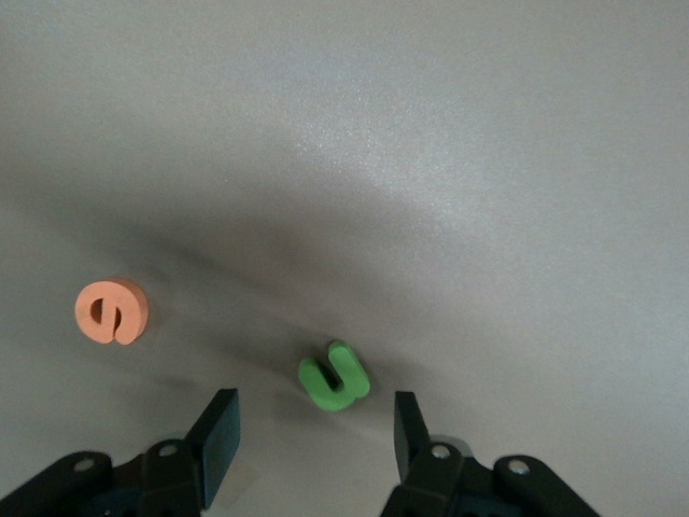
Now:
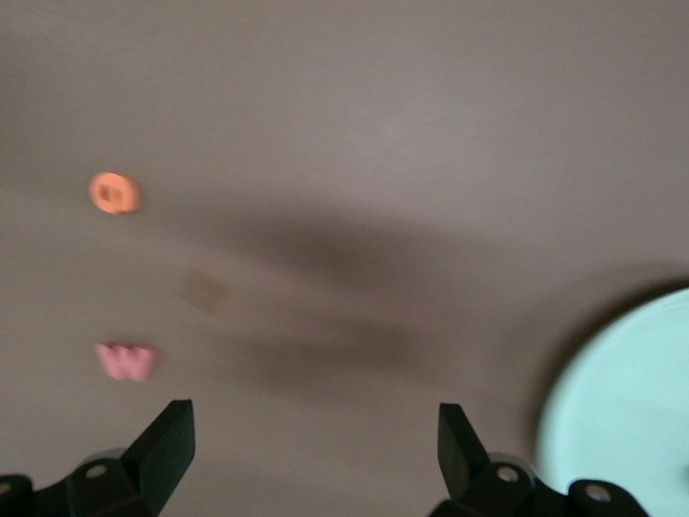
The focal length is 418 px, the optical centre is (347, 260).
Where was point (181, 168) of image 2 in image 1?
[231, 297]
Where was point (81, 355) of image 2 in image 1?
out of view
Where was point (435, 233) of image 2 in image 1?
[564, 457]
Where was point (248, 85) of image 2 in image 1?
[367, 207]
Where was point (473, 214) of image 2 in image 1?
[617, 444]
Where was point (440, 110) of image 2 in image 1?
[617, 307]
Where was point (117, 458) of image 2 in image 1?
on the gripper
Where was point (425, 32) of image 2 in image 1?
[628, 204]
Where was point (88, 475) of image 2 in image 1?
on the gripper
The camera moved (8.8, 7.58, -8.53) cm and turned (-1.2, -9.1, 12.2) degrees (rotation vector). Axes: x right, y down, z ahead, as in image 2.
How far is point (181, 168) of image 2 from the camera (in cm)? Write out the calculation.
Match in image 1: (231, 297)
Lens distortion: small
Corrected for the turn = (231, 297) rotated by (1.2, 9.1, -12.2) degrees = (309, 303)
Parallax in y = 303 - 168 = 135 px
Pixels from centre = 303 - 260 = 43 px
Depth = (focal length * move down - pixels from centre * move ahead) / parallax = (418 * 7.58 - 43 * (-8.53)) / 135 = (3168.44 - (-366.79)) / 135 = 3535.23 / 135 = 26.2 cm
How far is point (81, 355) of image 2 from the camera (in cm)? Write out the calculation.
Match in image 1: out of view, so can't triangulate
Estimated depth: about 29.0 cm
